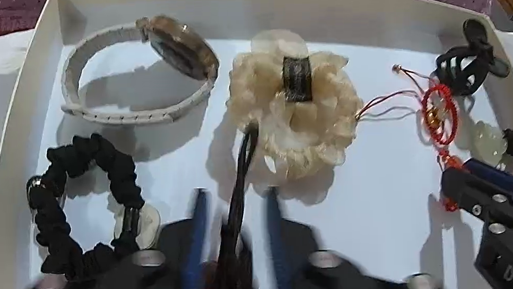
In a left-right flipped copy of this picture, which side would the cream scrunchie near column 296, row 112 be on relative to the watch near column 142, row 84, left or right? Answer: left
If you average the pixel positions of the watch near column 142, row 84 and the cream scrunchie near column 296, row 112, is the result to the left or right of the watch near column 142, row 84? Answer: right
